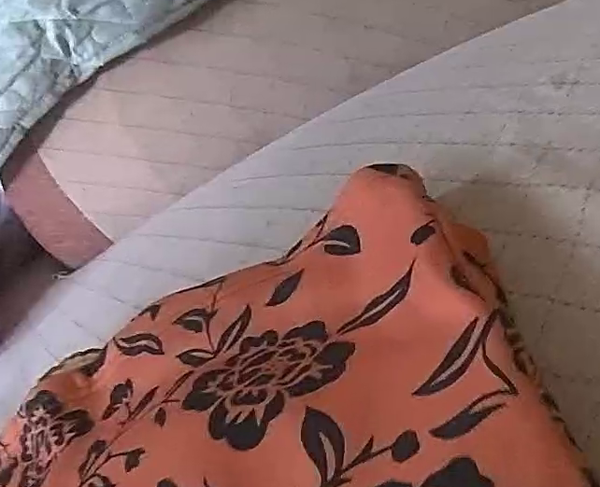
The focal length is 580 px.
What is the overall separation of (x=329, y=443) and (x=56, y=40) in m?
0.43

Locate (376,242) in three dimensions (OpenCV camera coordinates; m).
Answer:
(0.034, -0.001, 0.257)

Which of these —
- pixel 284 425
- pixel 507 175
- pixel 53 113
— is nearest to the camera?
pixel 284 425

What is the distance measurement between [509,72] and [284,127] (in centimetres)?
22.4

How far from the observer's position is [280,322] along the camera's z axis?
0.27 metres

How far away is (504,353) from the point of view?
16.6cm

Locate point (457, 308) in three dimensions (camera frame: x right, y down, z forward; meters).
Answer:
(0.054, 0.021, 0.191)

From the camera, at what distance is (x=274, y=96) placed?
52.3 centimetres

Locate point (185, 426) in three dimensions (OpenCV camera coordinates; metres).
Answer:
(-0.049, 0.074, 0.226)

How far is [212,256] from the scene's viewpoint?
0.40 meters

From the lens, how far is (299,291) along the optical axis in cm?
27.2

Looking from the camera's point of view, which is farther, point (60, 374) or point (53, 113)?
point (53, 113)

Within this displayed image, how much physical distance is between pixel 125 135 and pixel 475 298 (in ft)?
1.44

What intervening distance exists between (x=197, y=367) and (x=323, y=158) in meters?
0.19

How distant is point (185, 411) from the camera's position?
0.23 m

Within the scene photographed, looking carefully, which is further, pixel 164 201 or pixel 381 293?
pixel 164 201

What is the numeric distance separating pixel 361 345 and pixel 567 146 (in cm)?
16.1

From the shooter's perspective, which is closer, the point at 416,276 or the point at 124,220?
the point at 416,276

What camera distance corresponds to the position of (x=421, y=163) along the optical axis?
0.34 metres

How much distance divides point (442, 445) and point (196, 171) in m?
0.44

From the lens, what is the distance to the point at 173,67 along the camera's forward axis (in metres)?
0.51

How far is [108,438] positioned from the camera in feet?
0.90

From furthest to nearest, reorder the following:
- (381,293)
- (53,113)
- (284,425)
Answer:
1. (53,113)
2. (381,293)
3. (284,425)
